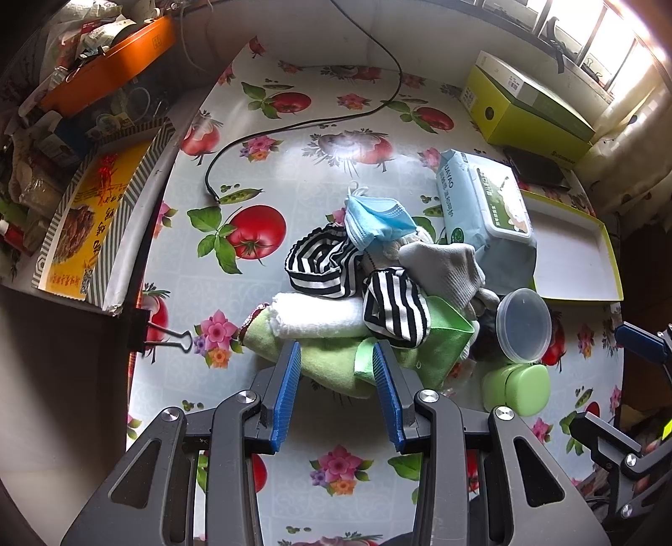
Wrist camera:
From where this photo was taken, how far away is point column 358, row 73? Give it in inches. No need to be exact. Digits only.
15

Could you tell me how far apart point column 153, row 206 and point column 283, row 354 really are? Give it in inches. No need to be exact. Digits only.
14

What is the depth value of point column 444, row 172? Give it in inches. No need to be exact. Digits only.
11

